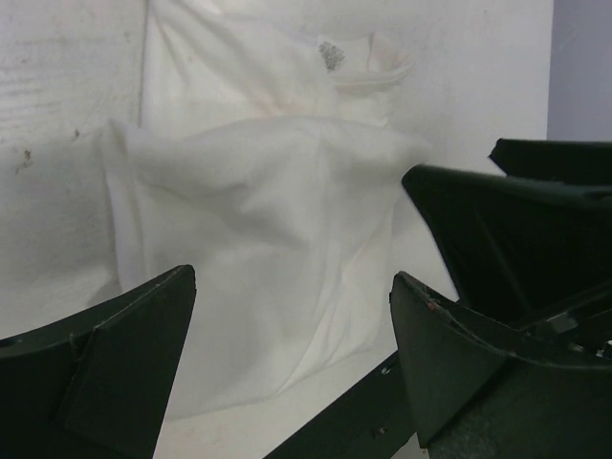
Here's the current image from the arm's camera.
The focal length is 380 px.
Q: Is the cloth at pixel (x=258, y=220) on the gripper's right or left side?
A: Left
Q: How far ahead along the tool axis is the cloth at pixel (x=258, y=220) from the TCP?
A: 5.4cm
